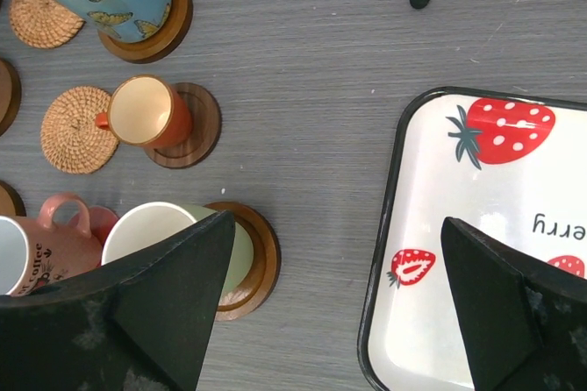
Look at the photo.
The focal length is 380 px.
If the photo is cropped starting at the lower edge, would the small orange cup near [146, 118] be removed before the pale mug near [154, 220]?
No
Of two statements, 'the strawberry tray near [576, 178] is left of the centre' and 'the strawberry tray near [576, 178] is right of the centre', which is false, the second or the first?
The first
